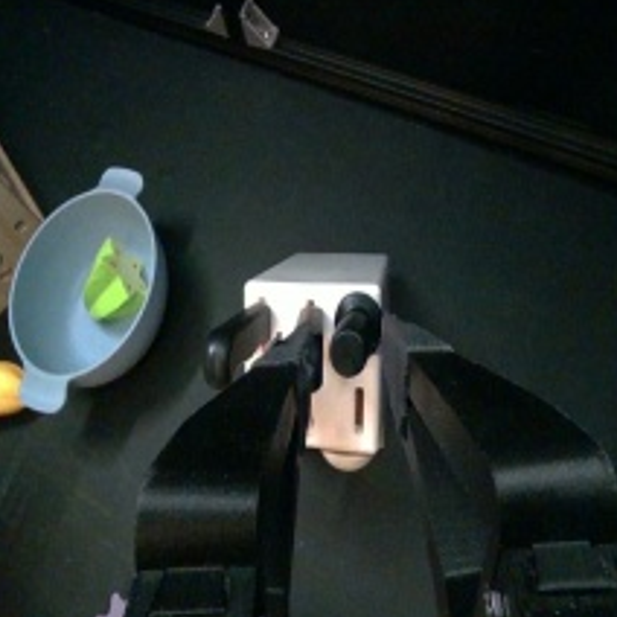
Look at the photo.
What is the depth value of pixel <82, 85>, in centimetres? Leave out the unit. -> 50.5
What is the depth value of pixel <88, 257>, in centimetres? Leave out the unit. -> 38.7
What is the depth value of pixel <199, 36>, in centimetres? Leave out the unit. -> 48.8
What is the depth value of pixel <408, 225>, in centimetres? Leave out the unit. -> 38.1
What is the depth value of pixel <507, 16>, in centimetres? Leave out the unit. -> 33.4
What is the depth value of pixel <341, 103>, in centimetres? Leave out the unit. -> 43.5
